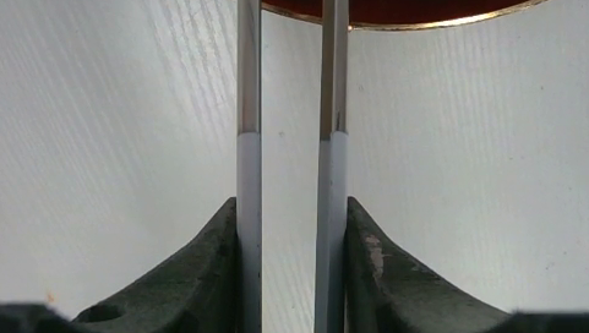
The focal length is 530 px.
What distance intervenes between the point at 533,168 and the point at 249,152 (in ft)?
0.653

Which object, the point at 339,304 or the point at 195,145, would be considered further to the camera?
the point at 195,145

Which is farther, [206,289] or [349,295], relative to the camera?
[349,295]

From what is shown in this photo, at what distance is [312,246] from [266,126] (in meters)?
0.075

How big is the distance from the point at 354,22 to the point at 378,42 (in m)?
0.034

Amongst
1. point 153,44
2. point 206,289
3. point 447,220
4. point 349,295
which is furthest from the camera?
point 447,220

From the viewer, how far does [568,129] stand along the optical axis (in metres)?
0.255

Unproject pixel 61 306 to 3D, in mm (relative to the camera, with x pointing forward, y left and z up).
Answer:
(305, 132, -79)

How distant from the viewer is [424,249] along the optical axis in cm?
28.9

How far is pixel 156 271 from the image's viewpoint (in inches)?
3.70

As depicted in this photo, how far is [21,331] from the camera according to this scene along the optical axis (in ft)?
0.113

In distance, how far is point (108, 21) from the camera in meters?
0.226

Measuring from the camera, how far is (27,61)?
0.234 metres

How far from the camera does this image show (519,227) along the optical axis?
0.284m

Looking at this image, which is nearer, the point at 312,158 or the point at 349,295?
the point at 349,295

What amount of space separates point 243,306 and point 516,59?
18.4 cm

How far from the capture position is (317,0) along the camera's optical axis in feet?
0.662

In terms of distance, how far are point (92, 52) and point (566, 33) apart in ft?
0.691

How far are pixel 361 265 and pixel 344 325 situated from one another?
27 millimetres

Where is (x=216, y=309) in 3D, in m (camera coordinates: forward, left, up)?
(0.083, 0.012, -0.022)

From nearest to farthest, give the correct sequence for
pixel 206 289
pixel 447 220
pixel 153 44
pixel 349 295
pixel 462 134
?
pixel 206 289 → pixel 349 295 → pixel 153 44 → pixel 462 134 → pixel 447 220

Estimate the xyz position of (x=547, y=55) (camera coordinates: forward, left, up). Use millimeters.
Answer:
(236, -115, 50)

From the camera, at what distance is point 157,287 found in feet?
0.281
